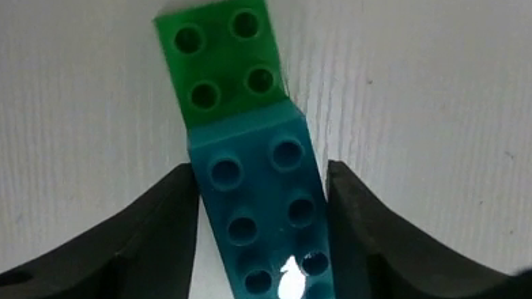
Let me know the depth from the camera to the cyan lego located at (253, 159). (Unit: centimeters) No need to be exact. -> Roughly 14 centimeters
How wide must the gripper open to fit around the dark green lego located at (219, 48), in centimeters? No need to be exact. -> Roughly 3 centimeters
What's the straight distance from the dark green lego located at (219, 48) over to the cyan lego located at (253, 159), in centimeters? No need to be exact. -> Roughly 3 centimeters
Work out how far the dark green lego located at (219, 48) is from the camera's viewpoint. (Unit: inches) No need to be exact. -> Roughly 6 inches
